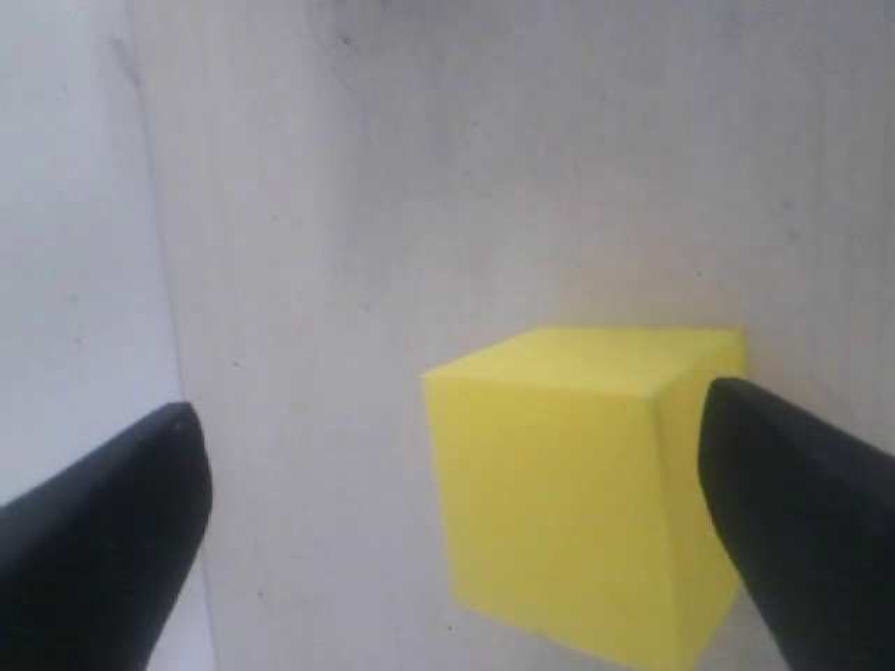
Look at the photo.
Measured only along the gripper's pointing direction, how far away from the fingertips is the yellow cube (millimeters)?
Answer:
15
How far sideways must you move the gripper to be aligned with the yellow cube (millimeters)?
Answer:
31 to the right
Does pointing the jaws straight at the yellow cube require an upward or a downward shift in the gripper camera image?
Answer:
down
